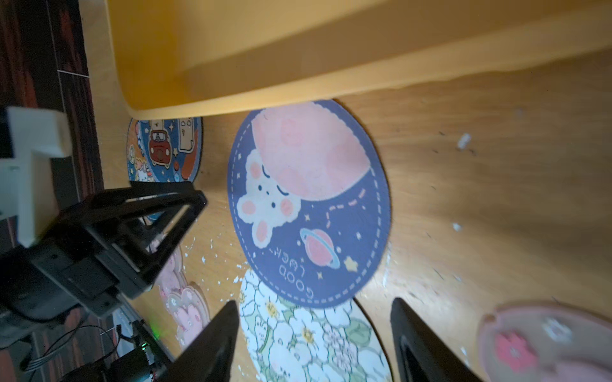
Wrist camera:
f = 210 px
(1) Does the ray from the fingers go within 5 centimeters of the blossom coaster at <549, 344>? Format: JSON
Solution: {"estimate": false}
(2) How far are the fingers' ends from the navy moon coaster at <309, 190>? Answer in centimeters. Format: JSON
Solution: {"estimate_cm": 9.7}
